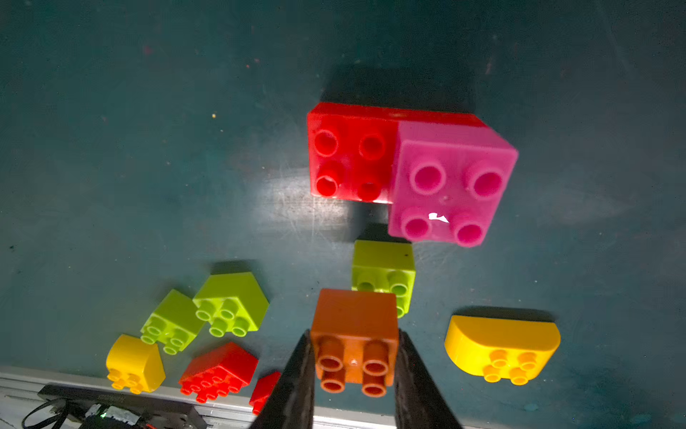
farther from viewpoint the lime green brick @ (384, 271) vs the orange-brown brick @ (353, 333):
the lime green brick
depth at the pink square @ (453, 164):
6.9 centimetres
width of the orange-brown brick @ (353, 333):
3.0 centimetres
